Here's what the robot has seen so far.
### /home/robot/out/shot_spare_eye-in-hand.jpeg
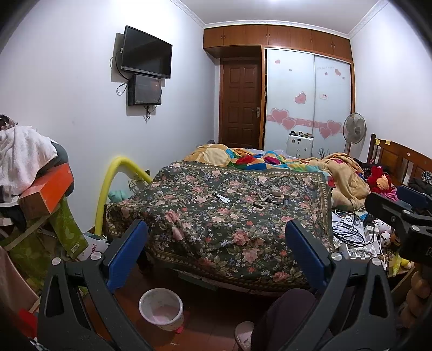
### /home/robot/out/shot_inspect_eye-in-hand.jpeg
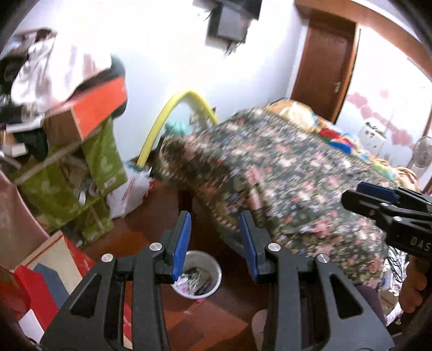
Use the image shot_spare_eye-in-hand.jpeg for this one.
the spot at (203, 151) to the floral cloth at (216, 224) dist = 68.8 cm
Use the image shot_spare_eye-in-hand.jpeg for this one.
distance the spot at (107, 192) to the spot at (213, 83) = 274.7 cm
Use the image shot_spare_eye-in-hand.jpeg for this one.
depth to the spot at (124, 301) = 57.3 cm
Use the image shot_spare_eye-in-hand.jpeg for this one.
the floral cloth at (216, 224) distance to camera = 57.6 cm
